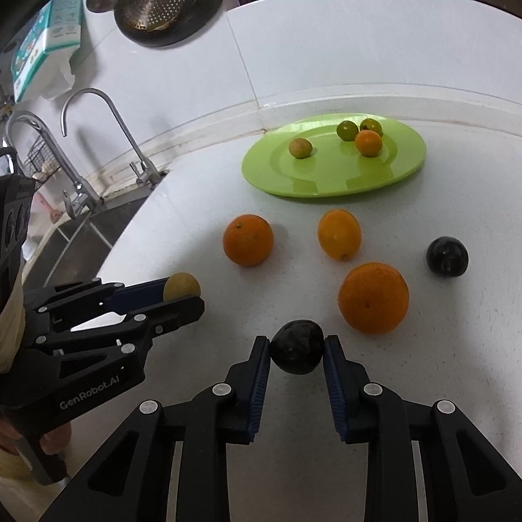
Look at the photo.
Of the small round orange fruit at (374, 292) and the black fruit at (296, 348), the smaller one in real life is the black fruit.
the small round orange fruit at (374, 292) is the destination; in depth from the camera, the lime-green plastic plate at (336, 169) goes closer
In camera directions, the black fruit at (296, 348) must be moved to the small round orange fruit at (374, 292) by 4 cm to the right, 2 cm up and 1 cm forward.
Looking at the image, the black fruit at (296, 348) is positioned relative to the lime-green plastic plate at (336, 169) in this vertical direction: down.
